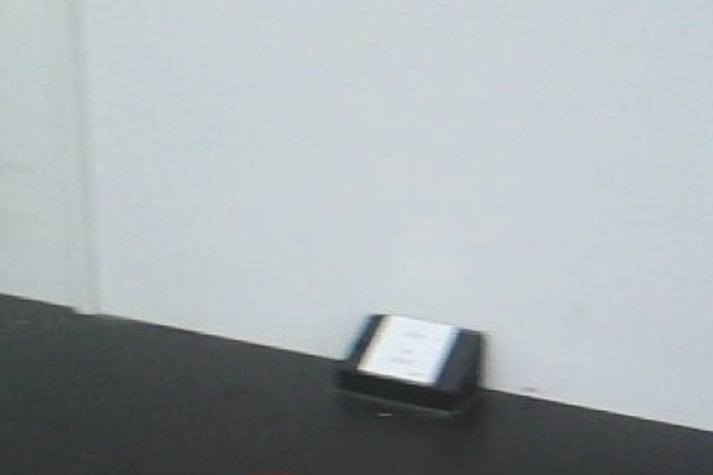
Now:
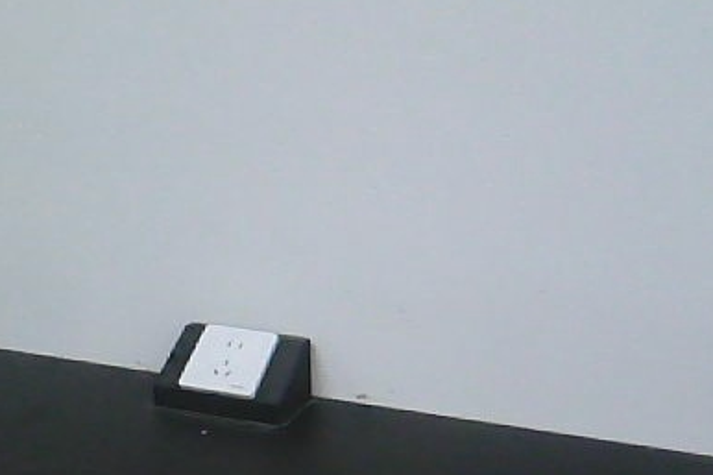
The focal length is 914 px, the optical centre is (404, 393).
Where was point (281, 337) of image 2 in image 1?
[459, 330]
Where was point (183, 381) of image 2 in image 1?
[365, 367]
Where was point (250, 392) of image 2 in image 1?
[426, 380]
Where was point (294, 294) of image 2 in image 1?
[472, 291]
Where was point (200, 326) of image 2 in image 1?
[383, 317]
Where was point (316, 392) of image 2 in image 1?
[487, 384]
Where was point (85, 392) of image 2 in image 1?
[277, 374]
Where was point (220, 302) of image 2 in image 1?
[402, 296]
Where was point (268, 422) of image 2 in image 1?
[443, 409]
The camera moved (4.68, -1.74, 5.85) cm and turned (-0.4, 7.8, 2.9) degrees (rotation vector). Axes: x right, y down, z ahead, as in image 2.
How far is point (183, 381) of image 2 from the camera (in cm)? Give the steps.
Same point in image 1: (365, 367)
Lens distortion: small
With the camera's turn undone = (365, 367) rotated by (0.4, -7.8, -2.9) degrees = (237, 365)
Parallax in x = 237 - 183 = 54 px
Pixels from centre = 237 - 404 = -167 px
Depth = (focal length * move right - pixels from centre * move ahead) / parallax = (914 * 4.68 - (-167) * 5.85) / 54 = (4277.52 - (-976.95)) / 54 = 5254.47 / 54 = 97.3 cm
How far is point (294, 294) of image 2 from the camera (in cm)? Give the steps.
Same point in image 1: (472, 291)
Lens distortion: small
With the camera's turn undone = (472, 291) rotated by (0.4, -7.8, -2.9) degrees = (342, 284)
Parallax in x = 342 - 294 = 48 px
Pixels from centre = 342 - 404 = -62 px
Depth = (focal length * move right - pixels from centre * move ahead) / parallax = (914 * 4.68 - (-62) * 5.85) / 48 = (4277.52 - (-362.7)) / 48 = 4640.22 / 48 = 96.7 cm
